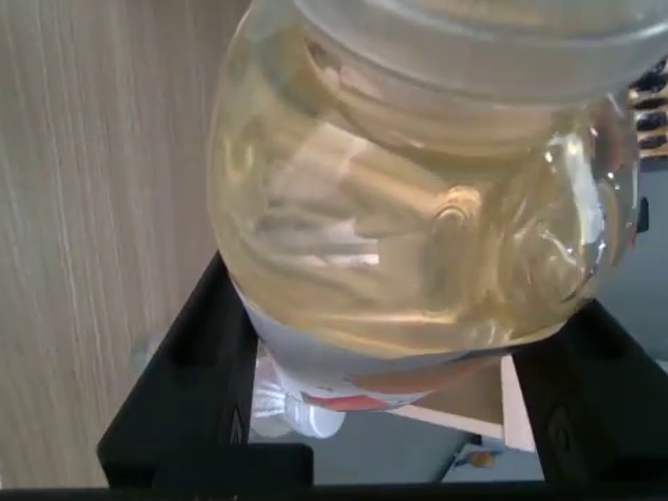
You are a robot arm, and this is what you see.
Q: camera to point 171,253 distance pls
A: 40.8 cm
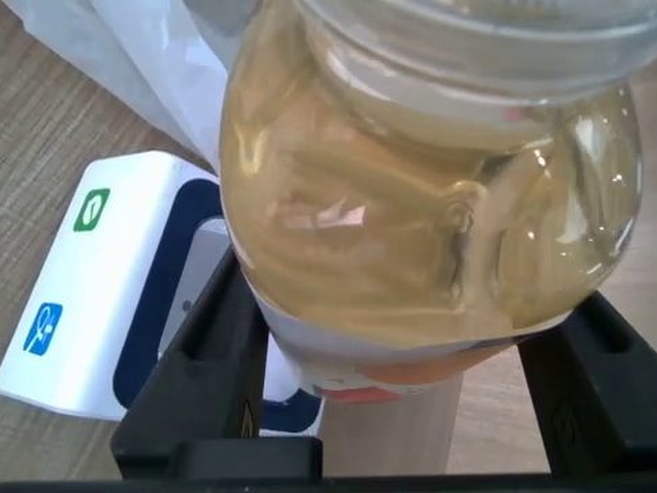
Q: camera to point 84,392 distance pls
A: 14.2 cm
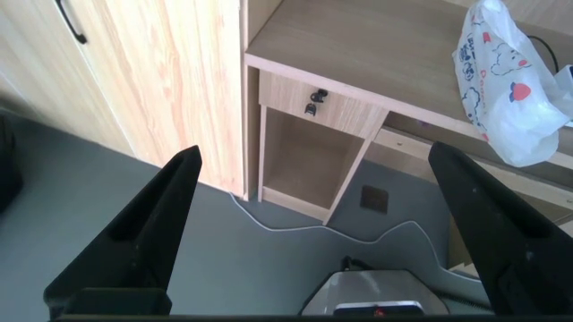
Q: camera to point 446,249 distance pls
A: 109.3 cm
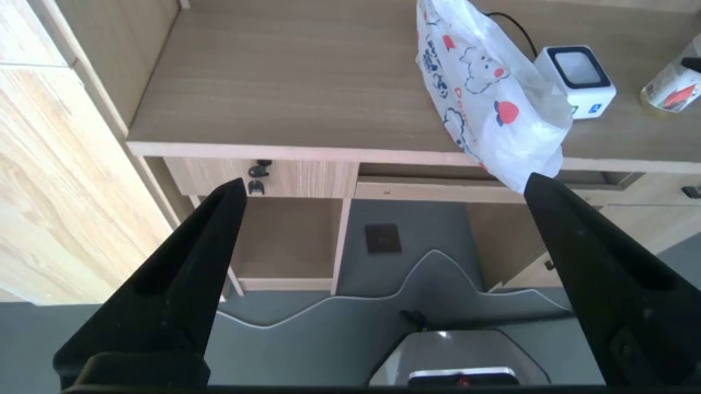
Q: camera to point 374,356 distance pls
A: 96.1 cm
